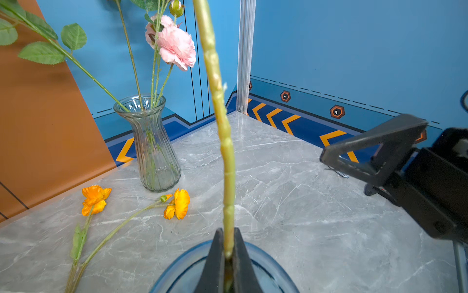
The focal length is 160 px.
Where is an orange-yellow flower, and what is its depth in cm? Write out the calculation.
Location: (95, 194)
Endpoints: (96, 185), (96, 213)
Span in the image = 213 - 185 = 28 px
Actual span ≈ 6.2 cm
Distance from the camera = focal length * actual span / span in the image = 160 * 6.2 / 28 = 35.4 cm
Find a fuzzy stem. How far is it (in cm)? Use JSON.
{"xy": [140, 98], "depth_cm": 37.4}
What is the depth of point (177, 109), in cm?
62.4
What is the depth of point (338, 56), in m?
0.51
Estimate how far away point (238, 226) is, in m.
0.36
